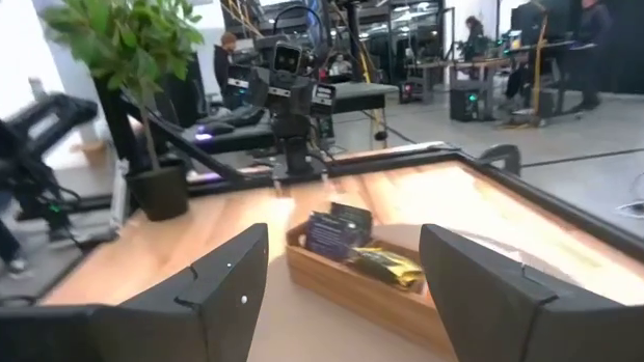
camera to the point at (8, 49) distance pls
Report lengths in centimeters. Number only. 334.7
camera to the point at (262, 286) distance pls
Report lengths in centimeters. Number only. 9.5
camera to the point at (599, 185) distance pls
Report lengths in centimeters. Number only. 250.1
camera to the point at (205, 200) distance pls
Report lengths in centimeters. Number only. 72.6
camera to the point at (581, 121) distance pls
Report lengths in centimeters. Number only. 418.8
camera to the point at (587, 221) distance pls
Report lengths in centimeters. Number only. 44.0
